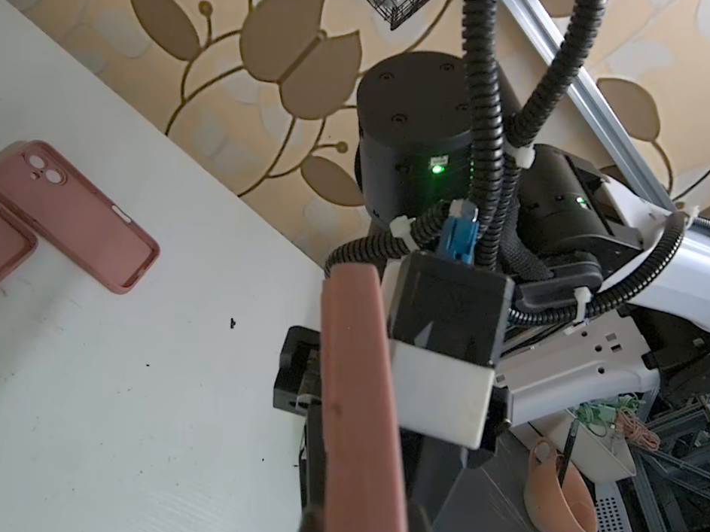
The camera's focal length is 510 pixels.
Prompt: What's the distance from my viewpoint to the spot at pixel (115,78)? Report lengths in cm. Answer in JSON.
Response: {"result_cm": 66.4}

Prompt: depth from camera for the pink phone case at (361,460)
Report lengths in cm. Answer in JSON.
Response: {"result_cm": 7.9}

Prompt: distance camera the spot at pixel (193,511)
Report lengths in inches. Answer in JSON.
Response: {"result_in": 17.0}

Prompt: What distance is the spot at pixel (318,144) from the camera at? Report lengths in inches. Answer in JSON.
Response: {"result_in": 27.4}

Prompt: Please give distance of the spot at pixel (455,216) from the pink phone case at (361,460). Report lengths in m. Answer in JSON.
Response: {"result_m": 0.101}

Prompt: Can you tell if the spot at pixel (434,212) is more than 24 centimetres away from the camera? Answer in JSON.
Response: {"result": false}

